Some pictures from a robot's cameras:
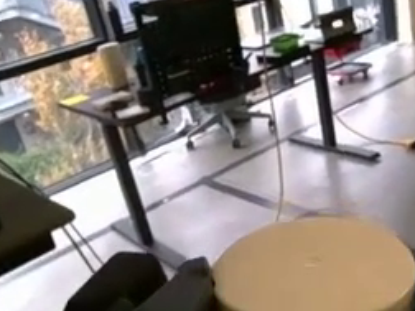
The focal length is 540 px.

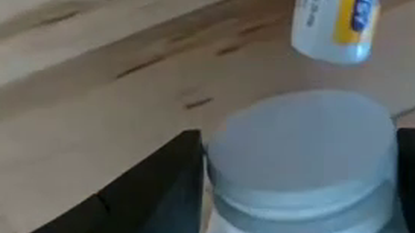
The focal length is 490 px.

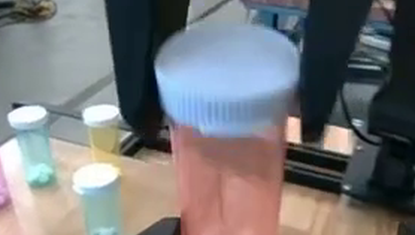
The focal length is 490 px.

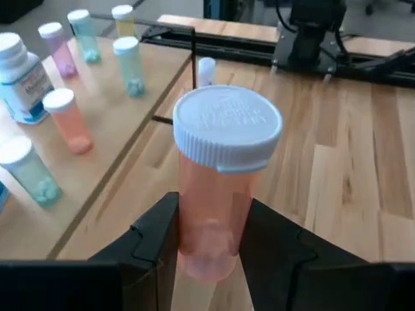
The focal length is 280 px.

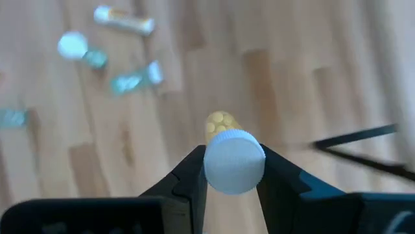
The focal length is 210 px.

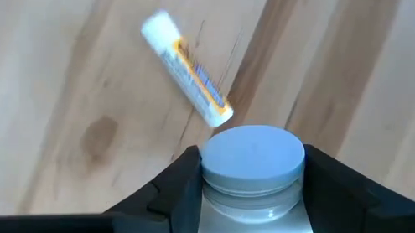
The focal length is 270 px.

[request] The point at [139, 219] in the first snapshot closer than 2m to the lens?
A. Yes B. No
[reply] B
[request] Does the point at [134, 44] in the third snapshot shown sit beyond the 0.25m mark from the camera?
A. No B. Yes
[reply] A
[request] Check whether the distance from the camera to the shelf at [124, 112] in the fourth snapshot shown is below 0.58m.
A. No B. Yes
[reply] B
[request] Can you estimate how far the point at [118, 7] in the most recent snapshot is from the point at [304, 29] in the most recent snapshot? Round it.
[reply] 0.1m.
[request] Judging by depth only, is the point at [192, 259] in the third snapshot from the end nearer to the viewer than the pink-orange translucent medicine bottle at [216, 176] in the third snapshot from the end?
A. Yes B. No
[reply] B
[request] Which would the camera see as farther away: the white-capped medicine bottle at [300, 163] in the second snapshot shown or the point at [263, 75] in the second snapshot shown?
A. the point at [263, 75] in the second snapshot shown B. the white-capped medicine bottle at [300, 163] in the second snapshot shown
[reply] A
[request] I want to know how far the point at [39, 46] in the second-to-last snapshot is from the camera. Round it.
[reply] 0.3m.
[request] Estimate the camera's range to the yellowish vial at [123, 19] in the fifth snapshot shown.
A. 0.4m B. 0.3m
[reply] B
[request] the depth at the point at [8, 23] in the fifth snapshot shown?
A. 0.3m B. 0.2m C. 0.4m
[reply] A
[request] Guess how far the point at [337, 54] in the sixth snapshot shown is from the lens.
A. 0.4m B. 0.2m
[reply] B
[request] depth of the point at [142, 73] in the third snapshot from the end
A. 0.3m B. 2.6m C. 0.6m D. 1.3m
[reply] A
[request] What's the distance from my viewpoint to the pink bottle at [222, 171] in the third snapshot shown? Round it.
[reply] 0.1m.
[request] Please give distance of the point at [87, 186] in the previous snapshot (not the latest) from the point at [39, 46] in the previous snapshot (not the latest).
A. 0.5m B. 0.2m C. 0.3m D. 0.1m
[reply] B
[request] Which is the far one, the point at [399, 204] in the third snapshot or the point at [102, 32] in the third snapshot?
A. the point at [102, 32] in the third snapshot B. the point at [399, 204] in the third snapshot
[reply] A
